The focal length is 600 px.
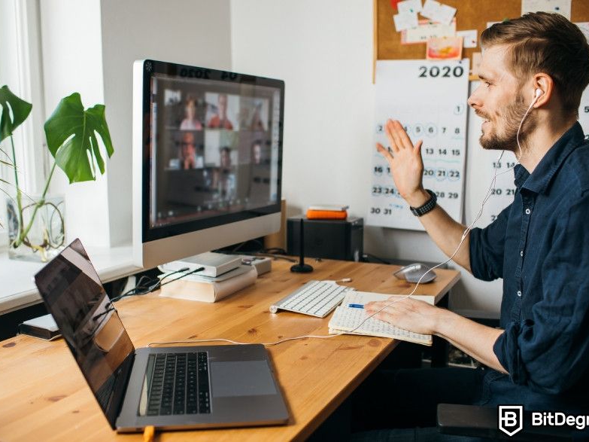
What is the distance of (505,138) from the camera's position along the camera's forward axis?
138 cm

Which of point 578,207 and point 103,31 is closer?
point 578,207

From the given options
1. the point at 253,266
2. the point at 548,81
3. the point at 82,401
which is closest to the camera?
the point at 82,401

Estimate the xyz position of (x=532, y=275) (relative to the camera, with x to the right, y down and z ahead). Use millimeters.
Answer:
(492, 114, 1249)

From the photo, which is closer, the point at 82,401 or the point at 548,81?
the point at 82,401

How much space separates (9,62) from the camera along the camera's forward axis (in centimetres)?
196

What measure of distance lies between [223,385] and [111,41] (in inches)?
53.7

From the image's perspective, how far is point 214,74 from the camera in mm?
1624

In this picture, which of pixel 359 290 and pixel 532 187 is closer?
pixel 532 187

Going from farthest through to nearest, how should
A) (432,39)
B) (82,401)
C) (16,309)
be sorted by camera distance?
(432,39) > (16,309) > (82,401)

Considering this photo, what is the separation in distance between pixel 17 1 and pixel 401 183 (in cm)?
136

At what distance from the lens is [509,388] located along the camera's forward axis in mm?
1324

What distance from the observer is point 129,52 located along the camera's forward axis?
207 cm

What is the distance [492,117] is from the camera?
140cm

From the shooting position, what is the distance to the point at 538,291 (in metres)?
1.24

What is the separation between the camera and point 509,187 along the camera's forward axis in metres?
2.19

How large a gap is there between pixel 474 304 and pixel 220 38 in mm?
1515

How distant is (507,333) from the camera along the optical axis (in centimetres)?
116

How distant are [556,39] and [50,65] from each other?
1570 millimetres

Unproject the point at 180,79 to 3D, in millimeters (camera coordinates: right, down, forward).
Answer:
(-285, -355, 1504)

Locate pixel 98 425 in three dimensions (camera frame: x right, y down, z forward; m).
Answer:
(-0.31, 0.32, 0.95)

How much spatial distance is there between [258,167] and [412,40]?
85 centimetres

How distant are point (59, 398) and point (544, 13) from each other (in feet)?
4.17
